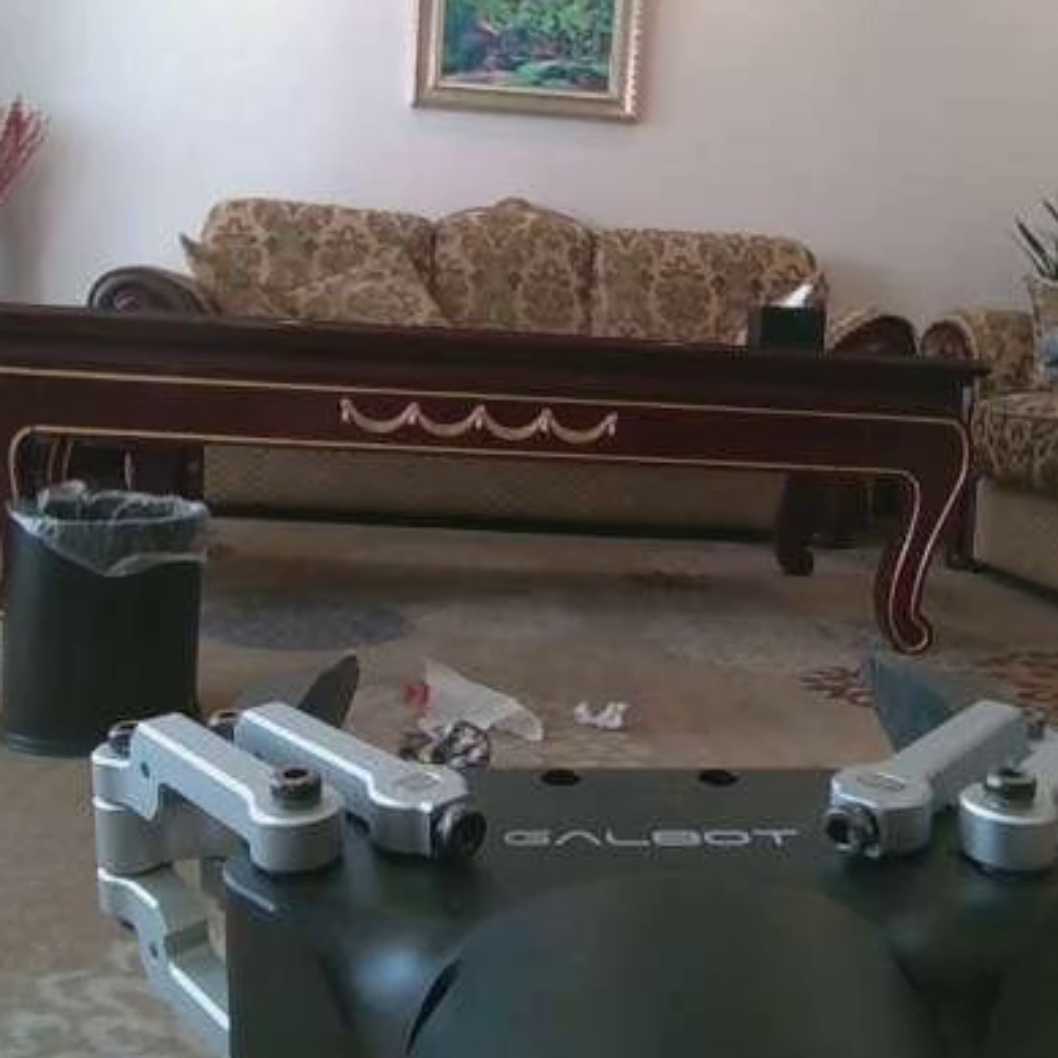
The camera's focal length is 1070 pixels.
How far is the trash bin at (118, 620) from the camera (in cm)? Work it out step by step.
Actual span ≈ 20.1 cm
Edge pixels: (8, 616), (198, 624)
Span in the image = √((198 − 8)² + (624 − 616)²) = 190 px
Distance from the camera = focal length × actual span ÷ span in the image = 1070 × 20.1 ÷ 190 = 113.2 cm
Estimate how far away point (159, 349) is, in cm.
171.4
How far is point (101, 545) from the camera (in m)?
1.16
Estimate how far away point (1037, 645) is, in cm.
193.2
